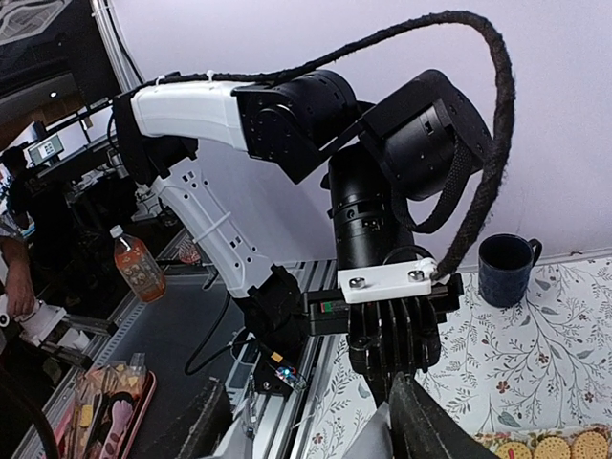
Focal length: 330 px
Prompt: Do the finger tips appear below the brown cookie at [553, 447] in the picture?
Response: No.

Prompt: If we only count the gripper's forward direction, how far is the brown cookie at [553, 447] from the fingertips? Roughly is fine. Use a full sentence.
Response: The remaining forward travel before the fingers are even with the brown cookie at [553, 447] is 0.04 metres.

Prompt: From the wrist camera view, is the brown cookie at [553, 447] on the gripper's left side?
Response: No

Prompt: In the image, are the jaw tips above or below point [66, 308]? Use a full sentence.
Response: In the image, the jaw tips are below point [66, 308].

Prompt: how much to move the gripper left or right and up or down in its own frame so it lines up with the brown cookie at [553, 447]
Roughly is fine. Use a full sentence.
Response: To center the brown cookie at [553, 447] on the tool axis, the gripper moves 0.28 metres right and 0.24 metres down.

